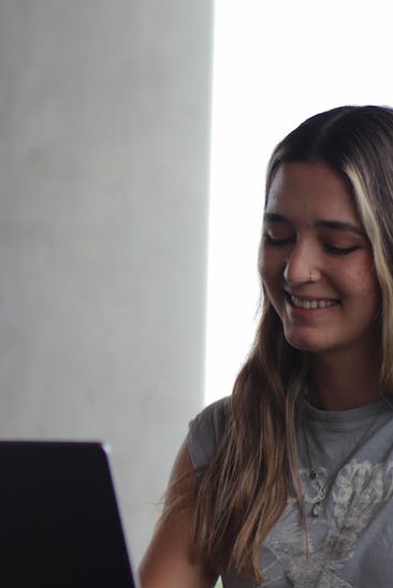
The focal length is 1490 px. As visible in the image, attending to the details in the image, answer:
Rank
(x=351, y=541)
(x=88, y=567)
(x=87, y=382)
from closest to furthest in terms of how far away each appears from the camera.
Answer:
(x=88, y=567) → (x=351, y=541) → (x=87, y=382)

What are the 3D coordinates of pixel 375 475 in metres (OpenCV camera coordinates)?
(0.20, 0.20, 1.65)

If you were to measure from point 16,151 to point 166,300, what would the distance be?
20.2 inches

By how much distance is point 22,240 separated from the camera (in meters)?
3.56

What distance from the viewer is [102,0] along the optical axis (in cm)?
367

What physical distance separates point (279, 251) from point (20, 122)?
1.94 meters

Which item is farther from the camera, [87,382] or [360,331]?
[87,382]

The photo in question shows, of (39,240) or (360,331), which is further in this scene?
(39,240)

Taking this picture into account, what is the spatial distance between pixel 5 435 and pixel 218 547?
1.87m

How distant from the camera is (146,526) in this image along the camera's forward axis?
3.55 meters

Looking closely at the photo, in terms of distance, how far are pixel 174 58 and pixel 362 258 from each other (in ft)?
6.96

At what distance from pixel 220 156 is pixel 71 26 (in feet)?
1.76

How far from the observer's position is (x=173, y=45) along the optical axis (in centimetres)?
373

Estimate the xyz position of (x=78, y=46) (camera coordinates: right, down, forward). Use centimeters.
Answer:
(-28, -60, 364)

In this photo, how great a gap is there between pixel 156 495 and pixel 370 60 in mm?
1937

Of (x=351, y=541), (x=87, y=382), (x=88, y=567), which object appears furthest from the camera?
(x=87, y=382)

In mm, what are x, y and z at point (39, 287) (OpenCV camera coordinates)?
(-375, -16, 3560)

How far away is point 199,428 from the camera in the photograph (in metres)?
1.87

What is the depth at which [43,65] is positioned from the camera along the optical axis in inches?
143

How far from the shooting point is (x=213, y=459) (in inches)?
70.1

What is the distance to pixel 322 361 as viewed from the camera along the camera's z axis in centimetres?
179

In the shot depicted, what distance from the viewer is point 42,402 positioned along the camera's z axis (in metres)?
3.53

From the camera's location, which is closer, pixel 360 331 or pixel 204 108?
pixel 360 331
